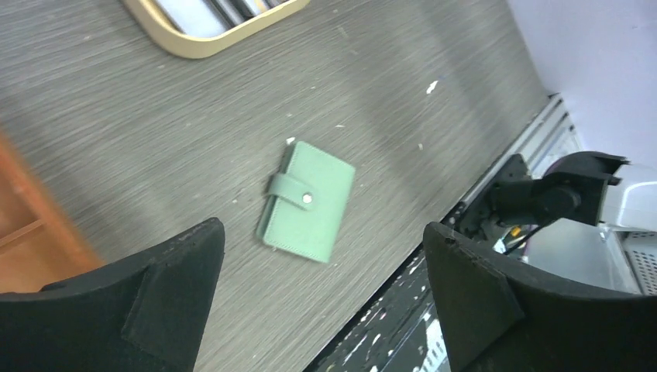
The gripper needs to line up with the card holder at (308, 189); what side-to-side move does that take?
left: 16 mm
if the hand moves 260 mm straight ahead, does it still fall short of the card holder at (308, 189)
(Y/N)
N
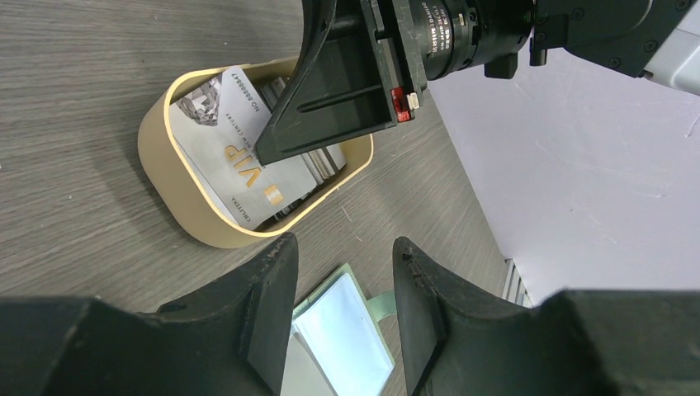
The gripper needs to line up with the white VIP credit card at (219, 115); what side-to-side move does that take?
left: 73 mm
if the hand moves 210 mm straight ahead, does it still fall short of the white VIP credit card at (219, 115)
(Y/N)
N
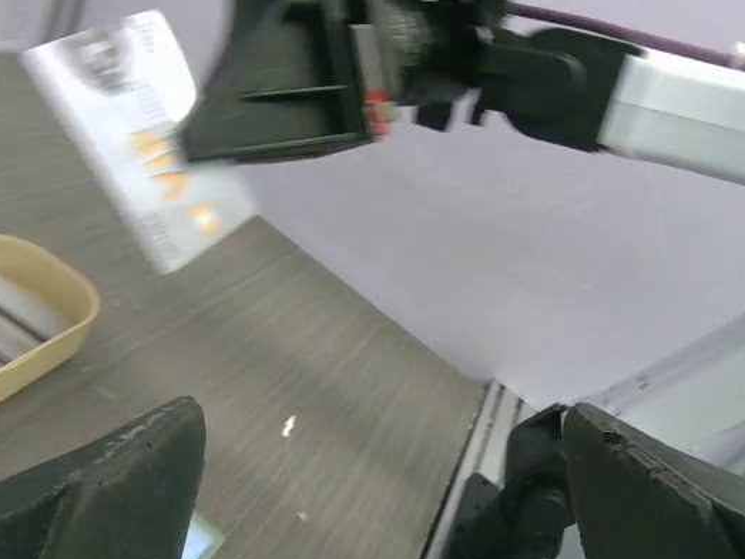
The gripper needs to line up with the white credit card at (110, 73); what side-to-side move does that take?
left: 97 mm
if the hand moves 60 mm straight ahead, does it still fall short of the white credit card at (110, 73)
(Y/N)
Y
